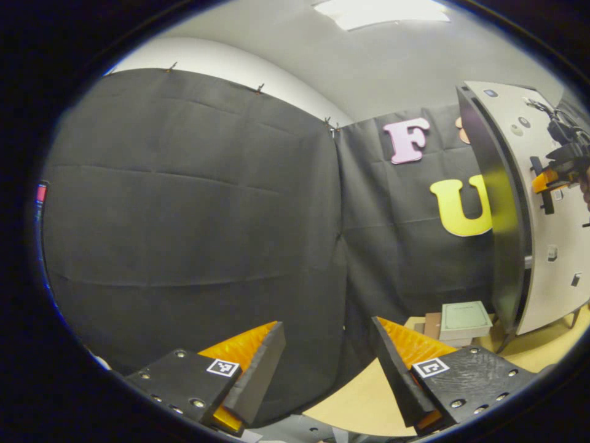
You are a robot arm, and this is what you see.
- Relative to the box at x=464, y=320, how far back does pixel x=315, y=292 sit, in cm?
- Taking the box at x=464, y=320 as the reference, pixel x=315, y=292 is farther away by 48 cm.
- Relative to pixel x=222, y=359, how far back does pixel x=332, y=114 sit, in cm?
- Taking pixel x=222, y=359 as the reference, pixel x=332, y=114 is farther away by 209 cm.
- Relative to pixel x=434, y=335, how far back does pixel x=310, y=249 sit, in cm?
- Taking pixel x=434, y=335 as the reference, pixel x=310, y=249 is farther away by 49 cm.
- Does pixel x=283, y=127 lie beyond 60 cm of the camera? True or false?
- true
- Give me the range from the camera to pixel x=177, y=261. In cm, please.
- Relative to the camera, pixel x=177, y=261 sits at a depth of 54 cm.
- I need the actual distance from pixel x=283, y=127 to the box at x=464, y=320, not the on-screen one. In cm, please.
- The distance separating pixel x=283, y=127 and the box at x=464, y=320 is roughly 130 cm.
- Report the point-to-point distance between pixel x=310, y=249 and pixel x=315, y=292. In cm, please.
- Between pixel x=310, y=249 and pixel x=315, y=292, the distance is 24 cm.
